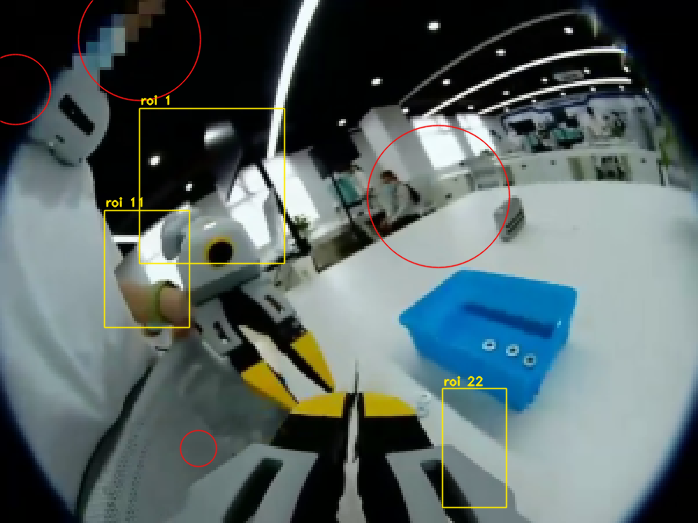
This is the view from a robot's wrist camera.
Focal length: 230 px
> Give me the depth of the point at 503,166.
2.1 m
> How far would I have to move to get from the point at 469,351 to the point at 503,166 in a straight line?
3.0 m
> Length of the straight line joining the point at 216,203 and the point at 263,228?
1.1 m
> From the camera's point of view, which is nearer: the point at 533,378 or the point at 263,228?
the point at 533,378
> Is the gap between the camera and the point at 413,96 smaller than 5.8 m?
yes
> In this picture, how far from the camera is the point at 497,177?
2.2 m
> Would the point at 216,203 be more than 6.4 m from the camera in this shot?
no
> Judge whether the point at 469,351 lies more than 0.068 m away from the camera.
yes
